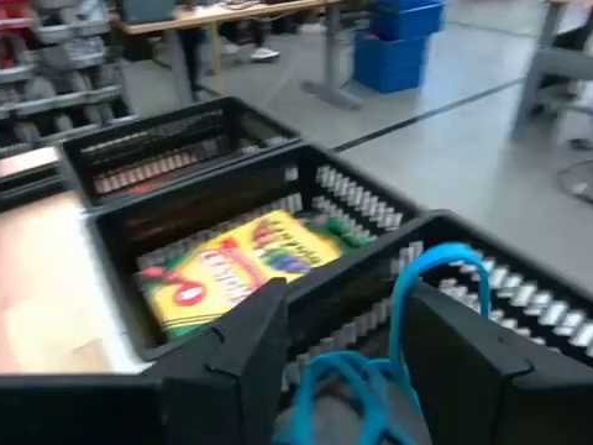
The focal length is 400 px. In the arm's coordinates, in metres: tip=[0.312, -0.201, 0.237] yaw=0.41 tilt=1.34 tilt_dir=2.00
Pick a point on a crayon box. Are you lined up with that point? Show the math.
Crayon box: at (235, 267)
Going straight down, the gripper lands: below the image
Error right in the image ≈ -0.053 m
Error up in the image ≈ 0.096 m
Image right, in the arm's axes = (cos(yaw), sin(yaw)) = (cos(0.41), sin(0.41)) = (0.917, 0.399)
Image up, in the arm's axes = (-sin(yaw), cos(yaw)) = (-0.399, 0.917)
Move = error right × image right + error up × image up = -0.053 × (0.917, 0.399) + 0.096 × (-0.399, 0.917) = (-0.087, 0.067) m
Target = tip + move = (0.312, -0.201) + (-0.087, 0.067) = (0.225, -0.134) m
Length of the move = √((-0.087)² + 0.067²) = 0.110 m
Lined up (within 0.02 m)? 0.110 ≥ 0.02, so no
